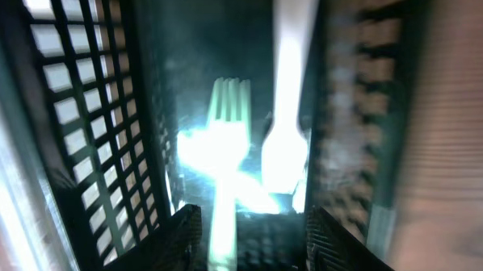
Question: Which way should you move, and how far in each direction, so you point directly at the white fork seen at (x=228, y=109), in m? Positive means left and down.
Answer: [0.015, -0.016]

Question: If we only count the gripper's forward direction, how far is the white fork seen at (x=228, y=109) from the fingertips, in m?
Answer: 0.078

